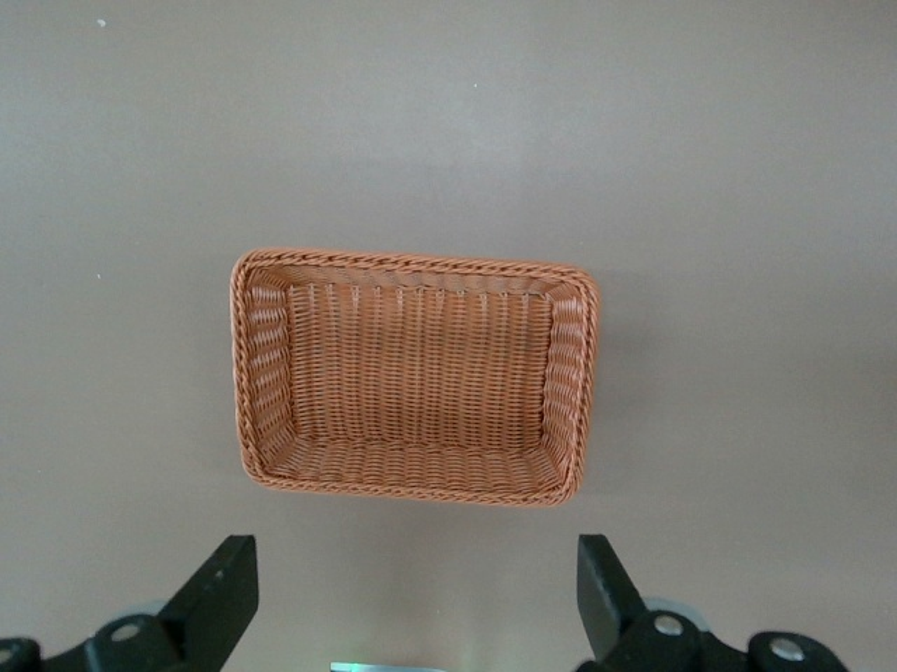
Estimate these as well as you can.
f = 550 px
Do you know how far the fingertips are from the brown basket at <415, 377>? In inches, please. approx. 16.3 inches
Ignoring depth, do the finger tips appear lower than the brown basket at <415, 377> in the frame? yes
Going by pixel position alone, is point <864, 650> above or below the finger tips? below
